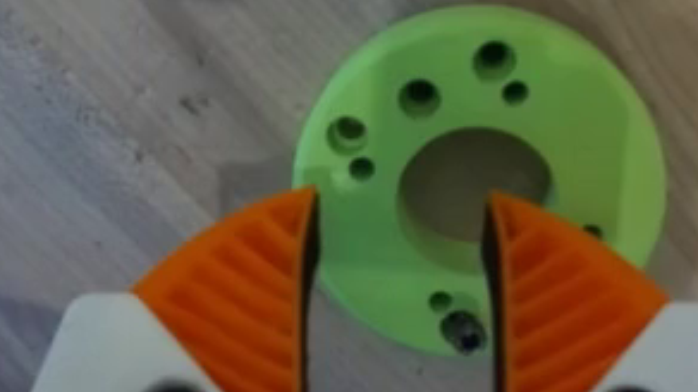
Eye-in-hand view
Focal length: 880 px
So how far away from us is the lime-green round plastic disc near 562,125 in this picture, in millimetres? Answer in a sentence. It may not be in the frame, in which case answer skip.
=> The lime-green round plastic disc near 562,125 has a depth from the camera of 191 millimeters.
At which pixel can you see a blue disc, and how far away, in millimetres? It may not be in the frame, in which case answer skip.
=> skip
Distance from the surface at 29,1 to the surface at 390,192, in millimetres? Answer in a sentence.
=> The distance from the surface at 390,192 to the surface at 29,1 is 103 millimeters.
How far from the camera would you say the surface at 127,17 is, in millimetres? Answer in a sentence.
=> The surface at 127,17 is at a depth of 219 millimeters.
